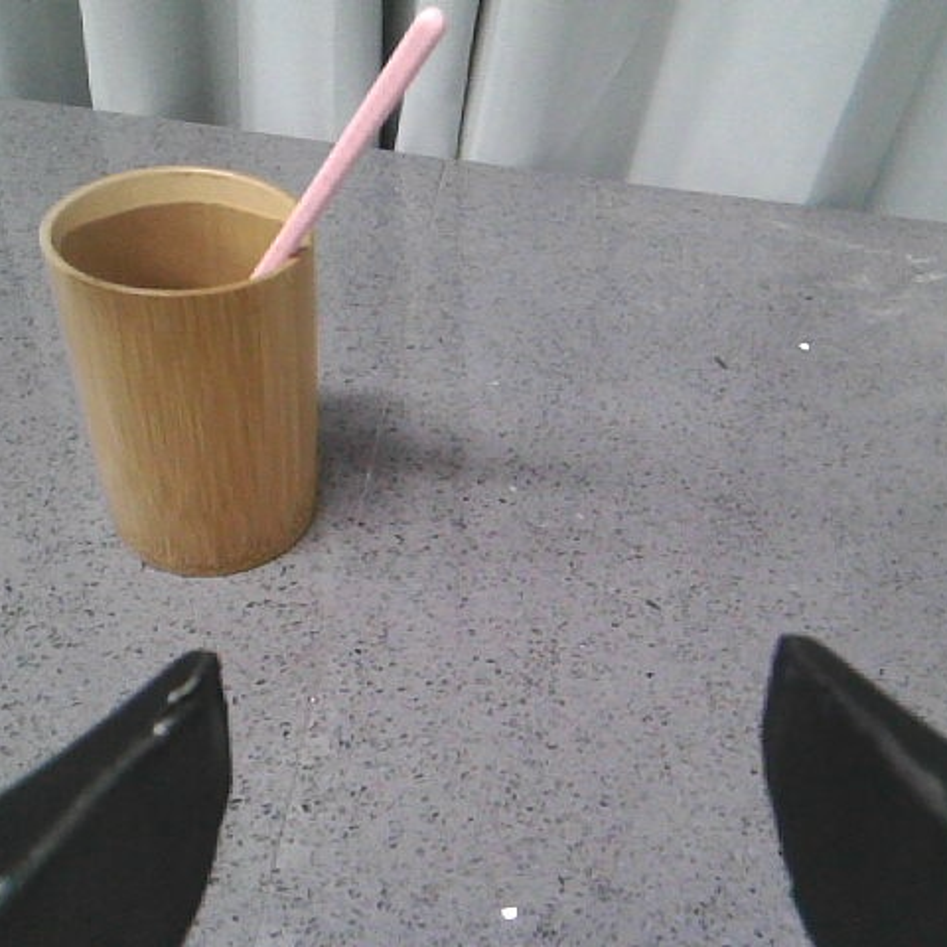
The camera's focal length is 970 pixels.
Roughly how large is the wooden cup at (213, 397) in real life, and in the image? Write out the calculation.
True size ≈ 14.6 cm
Opposite edges: (156, 168), (256, 564)
Size in the image = sqrt((256 - 156)^2 + (564 - 168)^2) = 408 px
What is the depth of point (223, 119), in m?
0.67
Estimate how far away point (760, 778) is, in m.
0.33
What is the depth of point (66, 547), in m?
0.37
